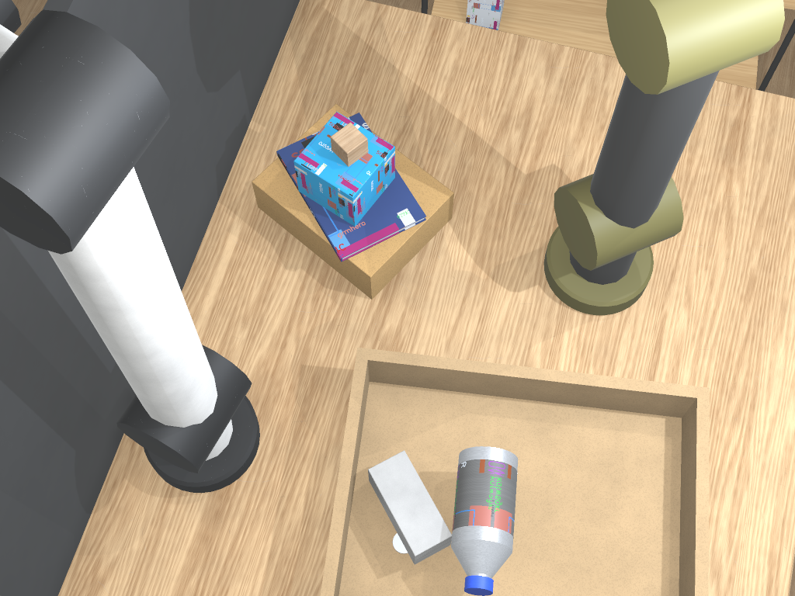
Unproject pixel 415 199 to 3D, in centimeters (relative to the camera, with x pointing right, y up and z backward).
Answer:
(2.2, 11.9, -132.0)

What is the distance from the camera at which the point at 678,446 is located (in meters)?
1.267

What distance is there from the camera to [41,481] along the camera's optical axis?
3.524 feet

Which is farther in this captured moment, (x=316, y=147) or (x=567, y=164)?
(x=567, y=164)

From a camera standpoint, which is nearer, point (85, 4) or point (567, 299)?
point (85, 4)

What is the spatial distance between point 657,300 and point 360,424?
40.6 centimetres

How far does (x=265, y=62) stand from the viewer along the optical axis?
1452mm

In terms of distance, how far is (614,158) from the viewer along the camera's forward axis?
1.087 metres

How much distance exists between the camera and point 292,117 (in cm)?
145.9

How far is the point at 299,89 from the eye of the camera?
147.8 cm

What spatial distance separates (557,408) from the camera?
1287 millimetres

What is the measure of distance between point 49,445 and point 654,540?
0.663m

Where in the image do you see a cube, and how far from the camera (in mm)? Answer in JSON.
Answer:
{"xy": [349, 144], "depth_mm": 1233}

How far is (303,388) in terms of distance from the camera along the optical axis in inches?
51.21

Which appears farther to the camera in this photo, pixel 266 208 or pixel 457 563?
pixel 266 208

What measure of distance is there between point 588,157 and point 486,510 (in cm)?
52.5

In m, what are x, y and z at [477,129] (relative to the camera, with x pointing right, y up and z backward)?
(0.106, 0.226, -1.451)

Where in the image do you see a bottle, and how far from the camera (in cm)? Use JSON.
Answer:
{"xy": [484, 514], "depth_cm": 114.4}

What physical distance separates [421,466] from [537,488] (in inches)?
5.32
